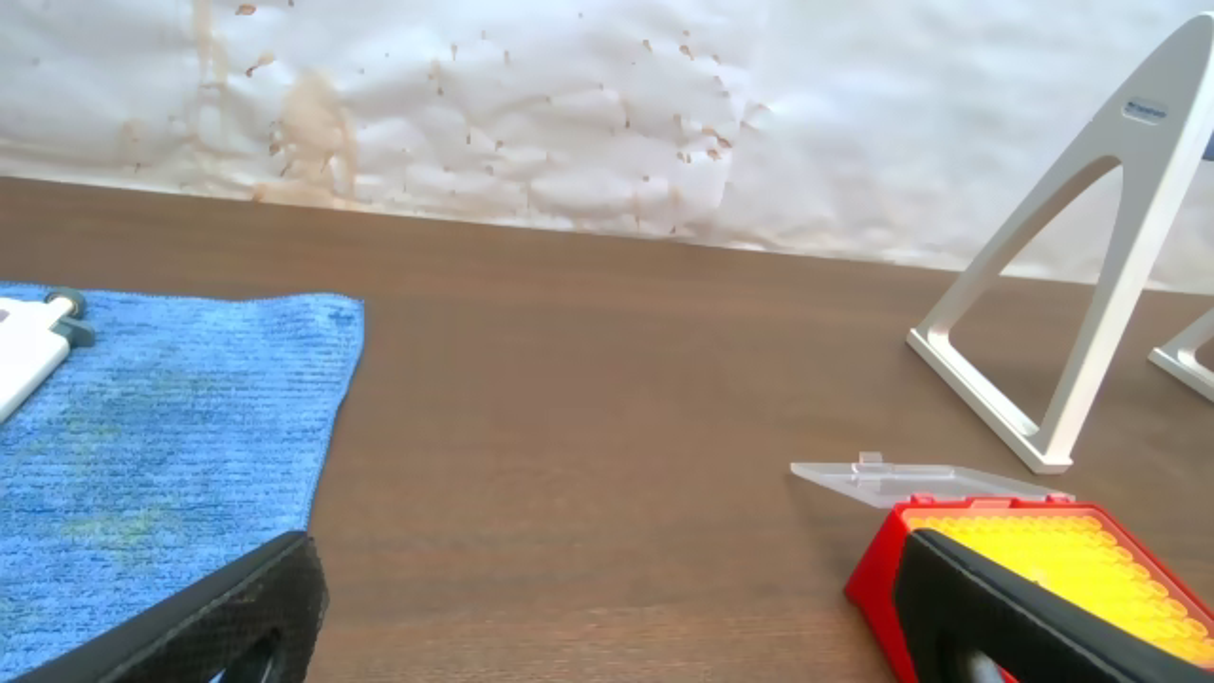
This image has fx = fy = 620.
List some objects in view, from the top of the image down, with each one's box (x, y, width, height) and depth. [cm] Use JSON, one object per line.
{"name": "white plastic stand", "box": [907, 13, 307, 461], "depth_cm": 35.8}
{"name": "blue cloth", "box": [0, 292, 364, 387], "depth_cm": 31.9}
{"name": "white plastic stand", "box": [1150, 309, 64, 93], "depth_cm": 58.8}

